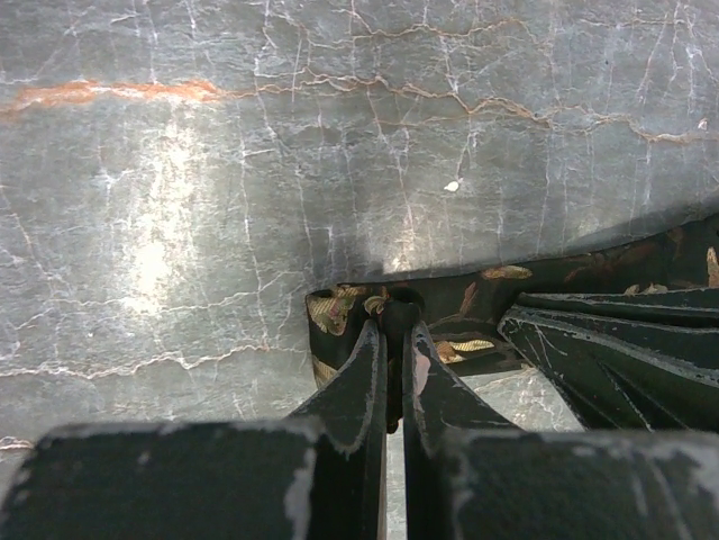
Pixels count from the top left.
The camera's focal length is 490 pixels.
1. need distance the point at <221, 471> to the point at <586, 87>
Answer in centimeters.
Around 18.1 cm, point to point.
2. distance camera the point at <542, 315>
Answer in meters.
Looks like 0.156 m.
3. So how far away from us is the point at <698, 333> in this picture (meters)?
The camera is 0.118 m from the point at <698, 333>.
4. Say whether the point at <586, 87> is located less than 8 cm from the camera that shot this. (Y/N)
N.
